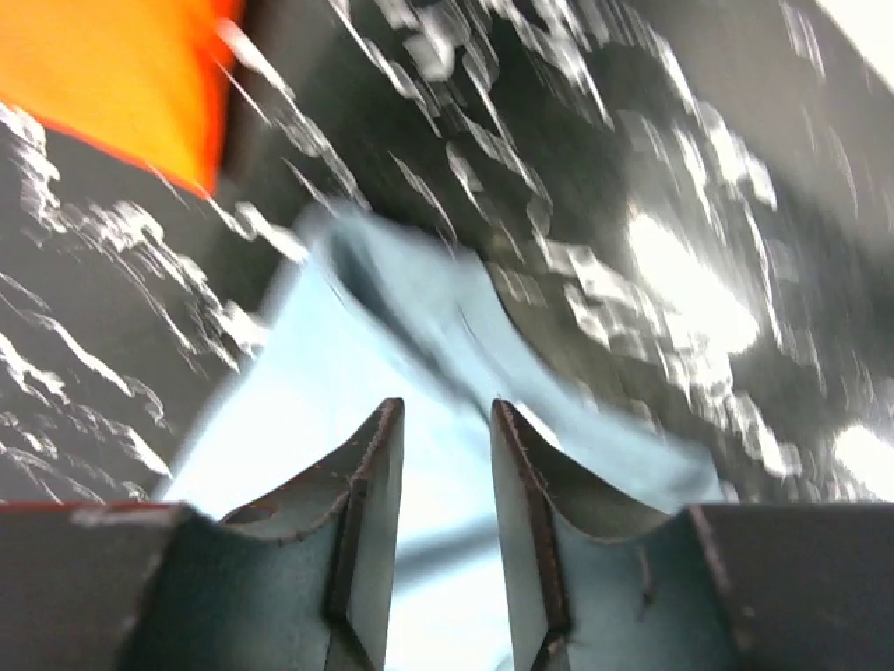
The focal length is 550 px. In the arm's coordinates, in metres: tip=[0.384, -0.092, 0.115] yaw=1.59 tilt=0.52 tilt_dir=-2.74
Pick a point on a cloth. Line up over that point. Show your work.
Cloth: pixel (389, 313)
Where the gripper would land: (497, 294)
Gap right in the picture ≈ -0.050 m
Gap up in the picture ≈ -0.011 m
Picture right, in the arm's axes = (cos(yaw), sin(yaw)) = (cos(1.59), sin(1.59)) = (-0.019, 1.000)
Picture up, in the arm's axes = (-sin(yaw), cos(yaw)) = (-1.000, -0.019)
Move = gap right × picture right + gap up × picture up = -0.050 × (-0.019, 1.000) + (-0.011) × (-1.000, -0.019) = (0.012, -0.050) m
Target = tip + move = (0.384, -0.092) + (0.012, -0.050) = (0.396, -0.142) m
Distance to move = √(0.012² + (-0.050)²) = 0.051 m
Already lined up (within 0.02 m)? 0.051 ≥ 0.02, so no
